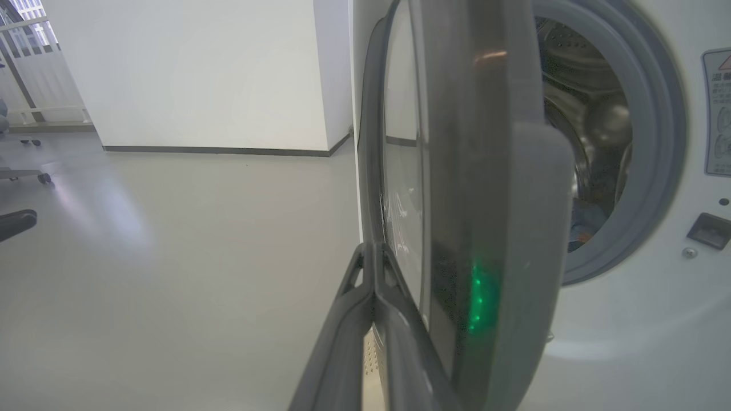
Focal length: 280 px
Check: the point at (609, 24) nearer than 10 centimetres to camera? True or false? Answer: False.
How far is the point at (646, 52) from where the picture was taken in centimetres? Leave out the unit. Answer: 19.3
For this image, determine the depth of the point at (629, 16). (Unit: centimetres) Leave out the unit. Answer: 19.3
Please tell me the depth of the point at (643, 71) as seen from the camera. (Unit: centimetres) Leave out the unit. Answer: 20.0
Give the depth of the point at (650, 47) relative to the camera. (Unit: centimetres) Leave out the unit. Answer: 18.9
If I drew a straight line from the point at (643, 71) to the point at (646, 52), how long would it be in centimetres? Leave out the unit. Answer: 1.4
